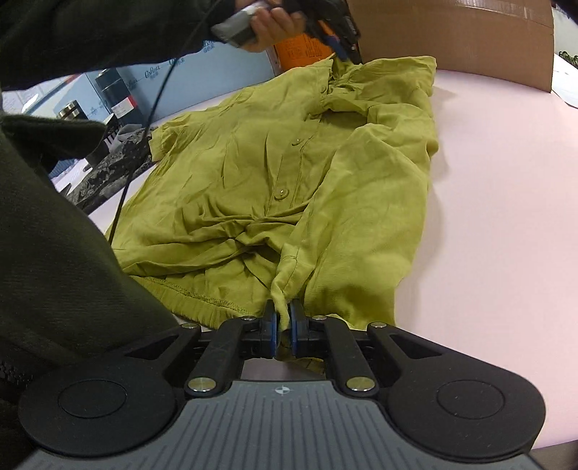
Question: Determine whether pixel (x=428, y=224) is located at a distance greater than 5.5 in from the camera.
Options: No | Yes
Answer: Yes

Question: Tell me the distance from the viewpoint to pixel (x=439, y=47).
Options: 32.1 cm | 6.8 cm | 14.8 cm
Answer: 32.1 cm

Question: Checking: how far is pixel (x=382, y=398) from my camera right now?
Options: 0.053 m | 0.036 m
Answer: 0.053 m

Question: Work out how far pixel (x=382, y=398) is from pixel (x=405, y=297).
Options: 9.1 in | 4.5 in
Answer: 4.5 in

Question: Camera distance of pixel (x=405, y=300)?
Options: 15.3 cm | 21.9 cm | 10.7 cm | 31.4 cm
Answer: 15.3 cm

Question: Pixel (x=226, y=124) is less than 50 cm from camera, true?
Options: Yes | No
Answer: Yes

